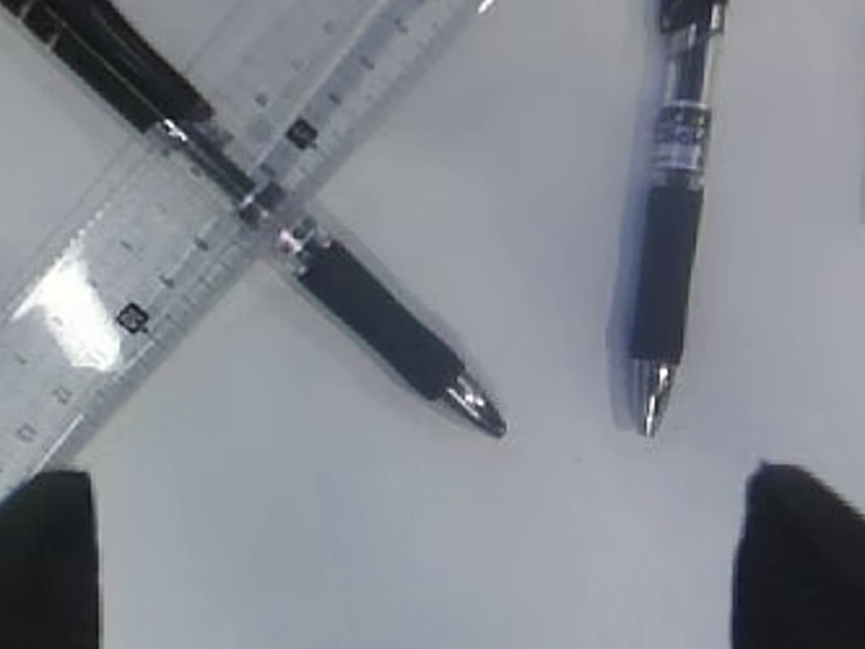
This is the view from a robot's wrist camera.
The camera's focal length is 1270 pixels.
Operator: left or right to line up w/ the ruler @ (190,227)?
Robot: Left.
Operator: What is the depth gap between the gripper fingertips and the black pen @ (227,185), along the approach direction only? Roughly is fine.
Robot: 15 cm.
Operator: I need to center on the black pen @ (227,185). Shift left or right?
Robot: Left.
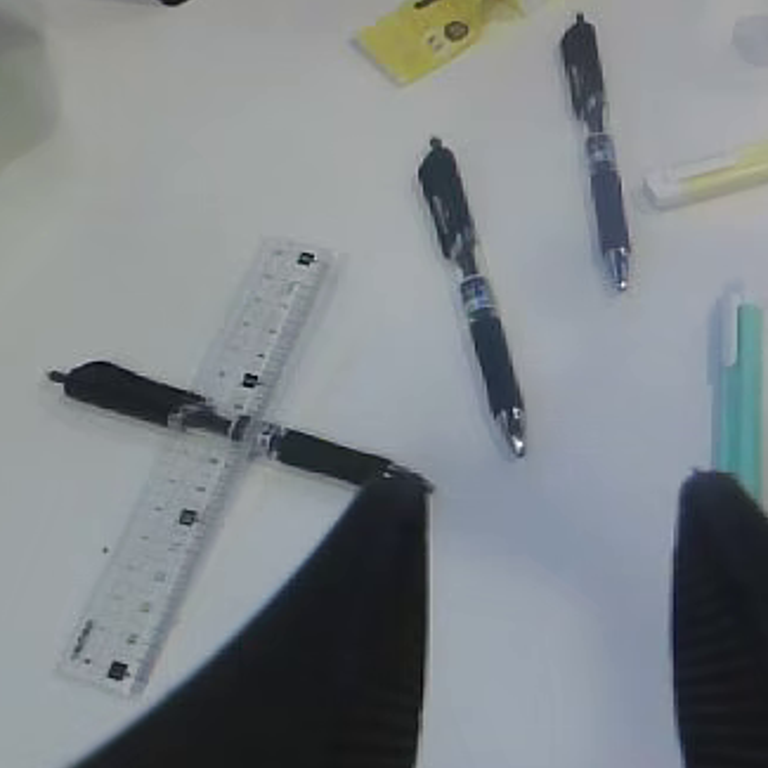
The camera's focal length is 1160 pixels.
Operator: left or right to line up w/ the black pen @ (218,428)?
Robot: Left.
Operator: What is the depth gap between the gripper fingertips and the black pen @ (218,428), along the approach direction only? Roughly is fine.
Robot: 25 cm.
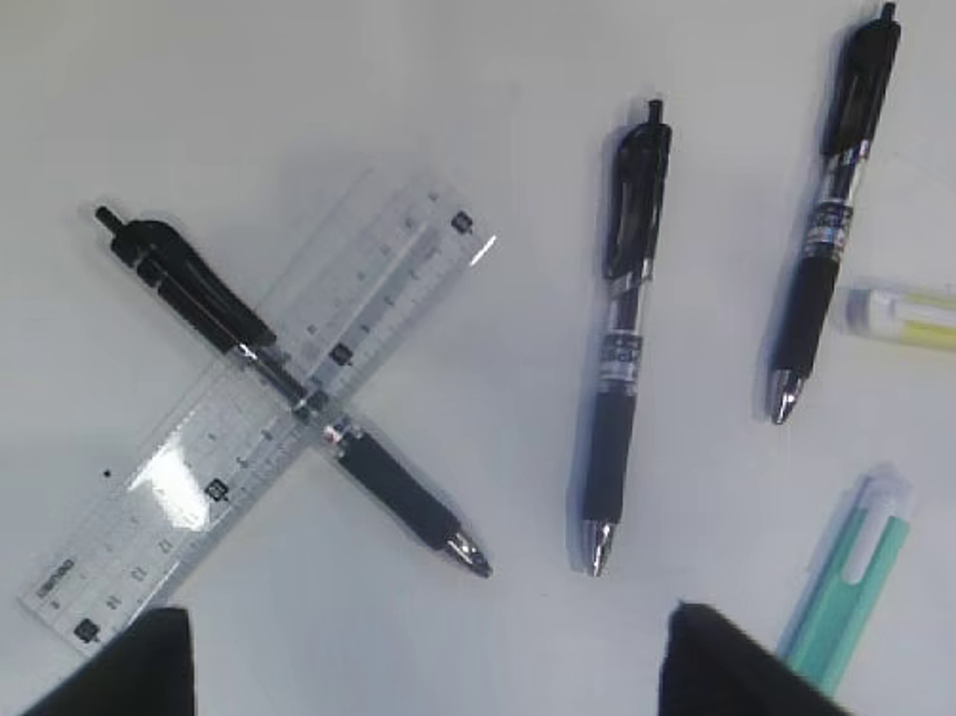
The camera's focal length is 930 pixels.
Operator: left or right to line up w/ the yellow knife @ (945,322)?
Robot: Right.
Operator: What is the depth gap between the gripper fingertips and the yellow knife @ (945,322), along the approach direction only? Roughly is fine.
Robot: 19 cm.
